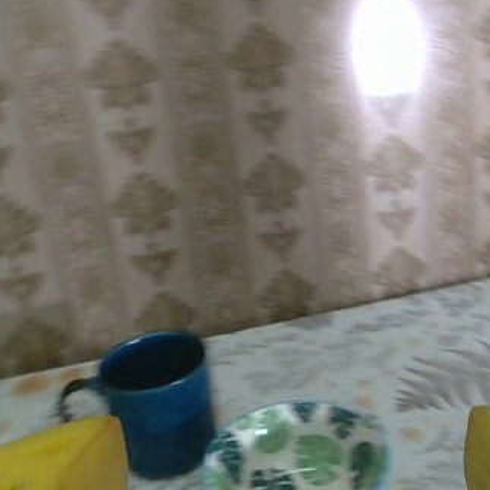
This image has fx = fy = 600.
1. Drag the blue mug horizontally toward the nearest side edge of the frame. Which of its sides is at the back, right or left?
right
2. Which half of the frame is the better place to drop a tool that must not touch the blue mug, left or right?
right
